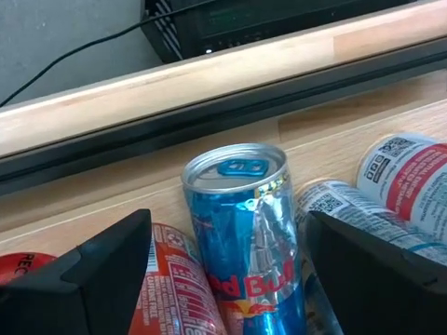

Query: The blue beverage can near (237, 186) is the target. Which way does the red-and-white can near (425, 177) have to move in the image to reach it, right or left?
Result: left
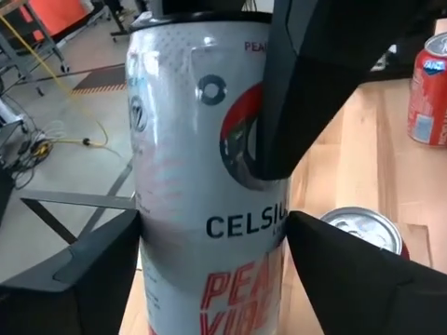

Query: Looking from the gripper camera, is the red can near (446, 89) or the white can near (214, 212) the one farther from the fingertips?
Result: red can
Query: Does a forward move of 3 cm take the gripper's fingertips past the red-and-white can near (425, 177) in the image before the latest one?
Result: No.
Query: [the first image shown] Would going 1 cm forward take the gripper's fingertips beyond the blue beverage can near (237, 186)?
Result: No.
